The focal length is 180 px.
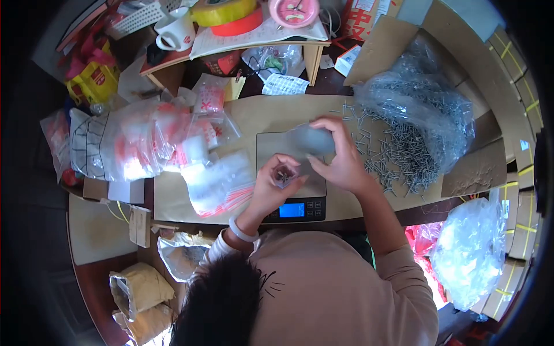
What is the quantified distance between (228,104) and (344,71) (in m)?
0.379

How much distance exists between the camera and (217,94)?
0.459m

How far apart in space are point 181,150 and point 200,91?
18.4 centimetres

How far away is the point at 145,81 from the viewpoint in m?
0.408

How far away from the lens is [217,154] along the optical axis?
444 mm

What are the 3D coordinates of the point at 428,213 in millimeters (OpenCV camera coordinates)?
(490, 135, 411)

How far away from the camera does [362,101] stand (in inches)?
18.00

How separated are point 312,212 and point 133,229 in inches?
28.88

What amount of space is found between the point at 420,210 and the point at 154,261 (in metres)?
1.370

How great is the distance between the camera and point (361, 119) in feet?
1.518

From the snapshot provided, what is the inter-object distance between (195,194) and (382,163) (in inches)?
20.37

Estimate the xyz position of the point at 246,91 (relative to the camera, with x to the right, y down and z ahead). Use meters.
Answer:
(-0.095, -0.246, 0.496)

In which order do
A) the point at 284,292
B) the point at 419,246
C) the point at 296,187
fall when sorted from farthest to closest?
1. the point at 419,246
2. the point at 296,187
3. the point at 284,292

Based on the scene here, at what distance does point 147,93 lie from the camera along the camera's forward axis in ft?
1.488

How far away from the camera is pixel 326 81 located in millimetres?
493

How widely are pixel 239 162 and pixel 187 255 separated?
50.1cm

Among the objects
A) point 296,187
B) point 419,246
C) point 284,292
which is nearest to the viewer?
point 284,292

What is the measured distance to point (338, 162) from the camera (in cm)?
25.7

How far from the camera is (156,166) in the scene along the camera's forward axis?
38.6 cm

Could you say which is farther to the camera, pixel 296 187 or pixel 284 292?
pixel 296 187

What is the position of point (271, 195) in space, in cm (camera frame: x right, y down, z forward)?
(-1.1, 4.0, 29.7)
